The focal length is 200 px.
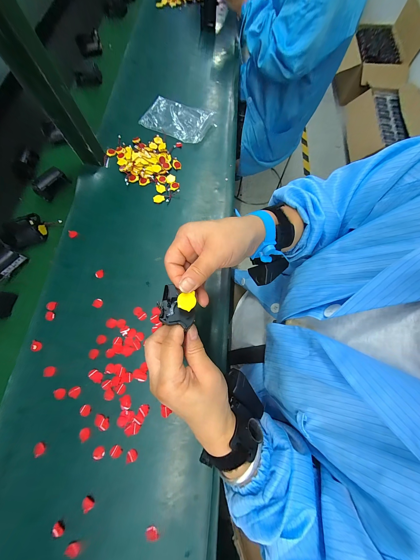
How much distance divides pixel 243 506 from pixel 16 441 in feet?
1.14

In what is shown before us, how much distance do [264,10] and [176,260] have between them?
2.812 feet

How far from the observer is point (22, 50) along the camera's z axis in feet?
0.93

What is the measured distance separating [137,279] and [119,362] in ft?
0.50

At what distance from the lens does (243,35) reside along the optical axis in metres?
0.65

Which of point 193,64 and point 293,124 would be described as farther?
point 293,124

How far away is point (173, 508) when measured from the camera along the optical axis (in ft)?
0.94

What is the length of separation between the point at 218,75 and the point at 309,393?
86.2 centimetres

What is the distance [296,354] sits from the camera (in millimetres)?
224

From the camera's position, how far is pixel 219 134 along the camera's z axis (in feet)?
1.69

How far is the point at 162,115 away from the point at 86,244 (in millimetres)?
415

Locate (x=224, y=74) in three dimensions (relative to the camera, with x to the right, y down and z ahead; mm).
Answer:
(46, -641, 613)

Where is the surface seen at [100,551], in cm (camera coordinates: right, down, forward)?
(-14.9, 36.8, 26.6)

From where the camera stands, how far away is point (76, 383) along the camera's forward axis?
0.33m

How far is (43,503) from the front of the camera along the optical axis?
285mm

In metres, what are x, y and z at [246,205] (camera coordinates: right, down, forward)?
(0.257, -0.517, 1.364)

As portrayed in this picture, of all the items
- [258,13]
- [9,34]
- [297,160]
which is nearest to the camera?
[9,34]

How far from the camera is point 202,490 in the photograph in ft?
0.96

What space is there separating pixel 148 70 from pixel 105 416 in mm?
893

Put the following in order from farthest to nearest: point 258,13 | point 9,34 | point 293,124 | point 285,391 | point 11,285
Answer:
point 293,124 → point 258,13 → point 11,285 → point 9,34 → point 285,391

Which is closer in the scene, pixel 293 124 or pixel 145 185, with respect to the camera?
pixel 145 185

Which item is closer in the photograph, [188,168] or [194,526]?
[194,526]

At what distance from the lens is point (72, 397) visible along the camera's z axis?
0.32 meters
